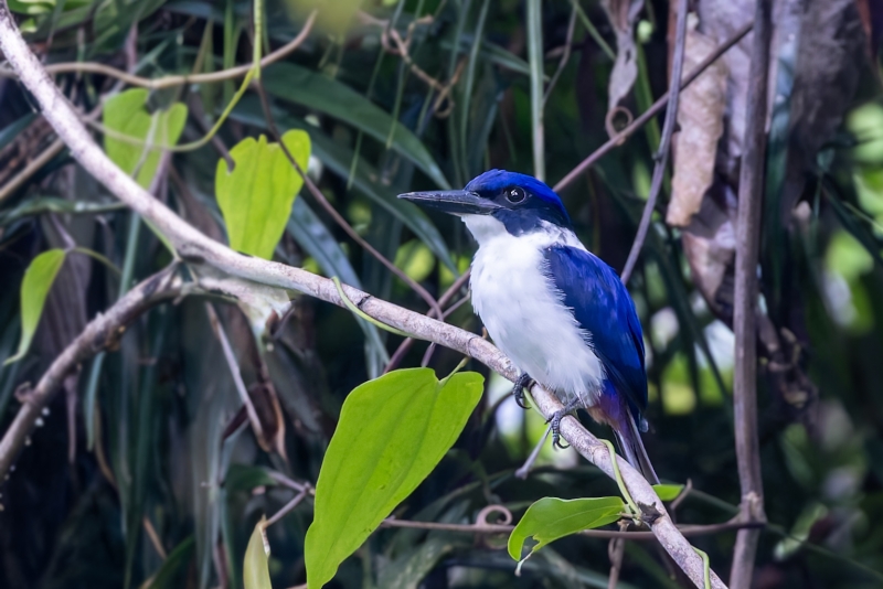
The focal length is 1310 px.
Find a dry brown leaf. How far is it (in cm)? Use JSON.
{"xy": [697, 131], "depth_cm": 64.0}
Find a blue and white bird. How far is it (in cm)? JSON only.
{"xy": [552, 302], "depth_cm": 59.5}
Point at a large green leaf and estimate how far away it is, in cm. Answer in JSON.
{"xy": [359, 180], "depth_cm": 70.0}
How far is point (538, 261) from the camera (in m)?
0.604
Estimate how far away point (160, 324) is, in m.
0.710
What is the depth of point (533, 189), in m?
0.616
